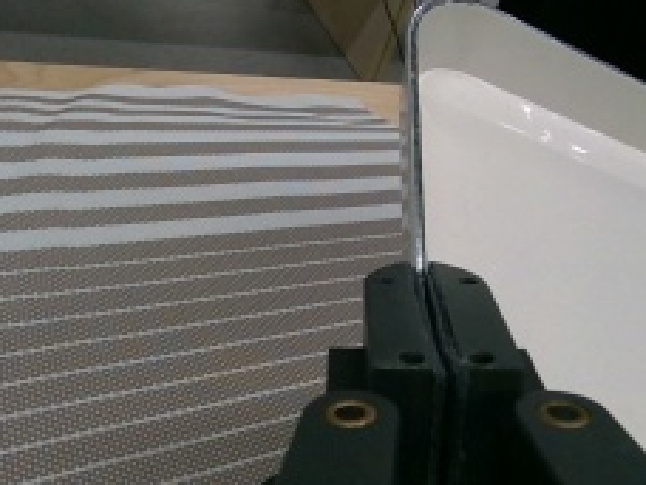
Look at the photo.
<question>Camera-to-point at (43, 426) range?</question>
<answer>21.1 cm or so.</answer>
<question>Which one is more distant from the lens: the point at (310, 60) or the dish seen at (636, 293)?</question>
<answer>Farther: the point at (310, 60)</answer>
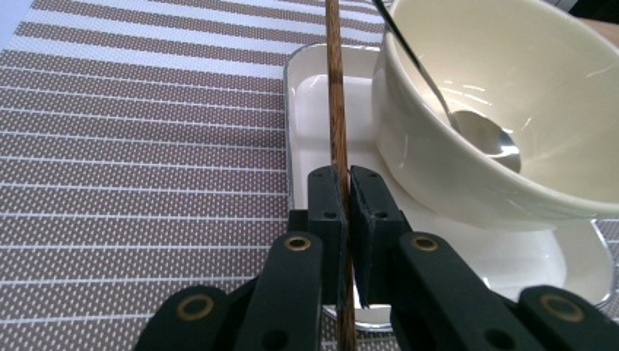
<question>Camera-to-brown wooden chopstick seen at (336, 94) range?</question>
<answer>13.5 cm or so.</answer>
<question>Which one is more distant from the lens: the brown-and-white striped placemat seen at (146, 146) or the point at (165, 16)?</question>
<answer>Farther: the point at (165, 16)</answer>
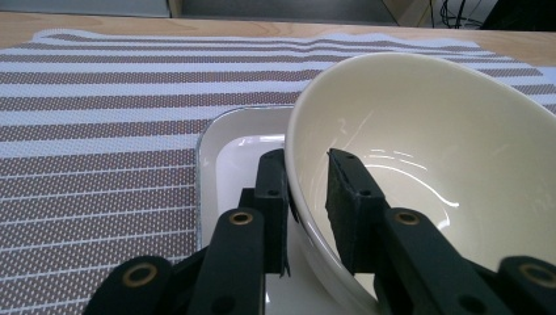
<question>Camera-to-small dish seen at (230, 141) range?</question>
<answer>17.2 cm or so.</answer>
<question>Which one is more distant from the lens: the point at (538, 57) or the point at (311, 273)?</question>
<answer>Farther: the point at (538, 57)</answer>
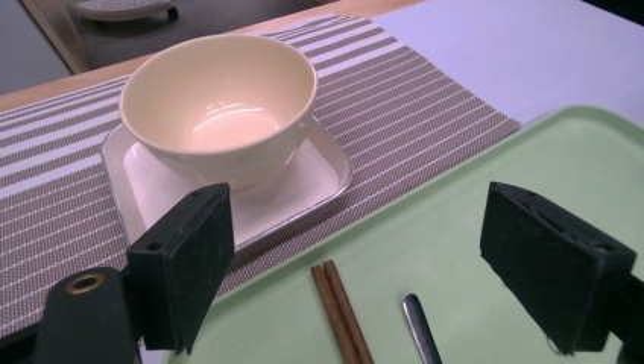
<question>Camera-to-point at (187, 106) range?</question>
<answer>24.7 cm or so.</answer>
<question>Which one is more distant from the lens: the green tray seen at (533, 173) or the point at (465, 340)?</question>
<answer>Farther: the green tray seen at (533, 173)</answer>
